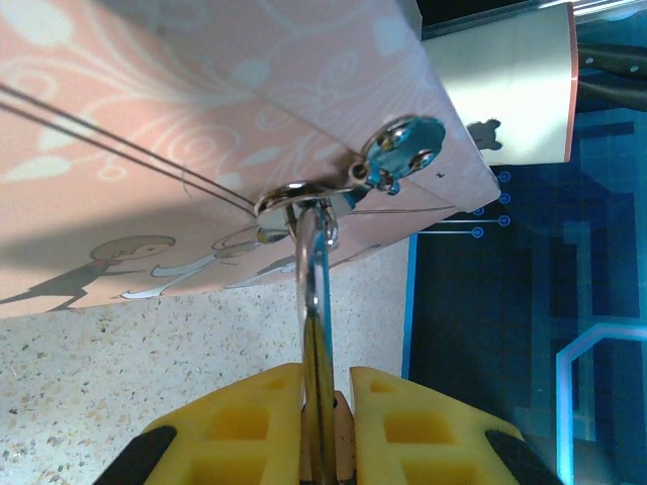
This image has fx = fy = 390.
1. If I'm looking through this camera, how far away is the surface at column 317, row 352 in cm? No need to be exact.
7 cm
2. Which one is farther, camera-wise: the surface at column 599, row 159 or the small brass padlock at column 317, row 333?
The surface at column 599, row 159
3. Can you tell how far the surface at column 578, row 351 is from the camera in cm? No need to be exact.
53 cm
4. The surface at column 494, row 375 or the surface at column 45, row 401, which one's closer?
The surface at column 45, row 401
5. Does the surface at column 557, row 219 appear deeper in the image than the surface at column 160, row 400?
Yes
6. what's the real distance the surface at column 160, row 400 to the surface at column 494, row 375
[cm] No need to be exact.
52 cm
